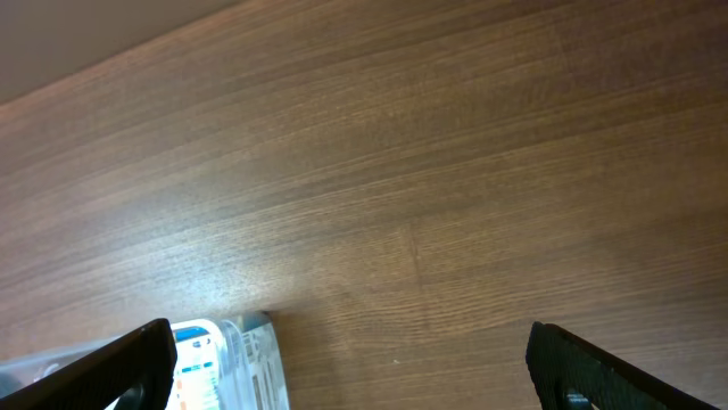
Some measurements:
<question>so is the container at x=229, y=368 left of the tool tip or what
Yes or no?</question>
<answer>Yes</answer>
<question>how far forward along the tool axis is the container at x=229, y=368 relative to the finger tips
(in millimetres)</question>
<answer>122</answer>
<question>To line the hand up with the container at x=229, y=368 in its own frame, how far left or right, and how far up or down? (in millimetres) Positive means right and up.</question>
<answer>(-97, -150)</answer>
